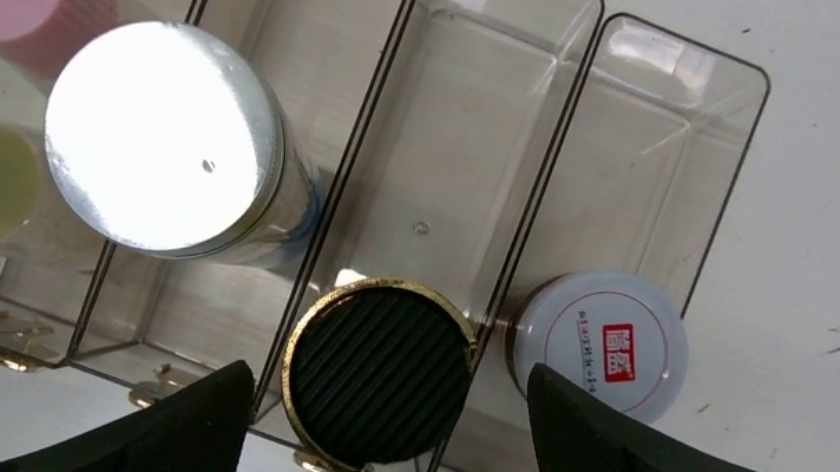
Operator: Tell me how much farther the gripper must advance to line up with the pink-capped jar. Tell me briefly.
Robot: About 10 cm.
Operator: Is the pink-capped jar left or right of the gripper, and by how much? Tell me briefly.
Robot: Best guess: 12 cm left.
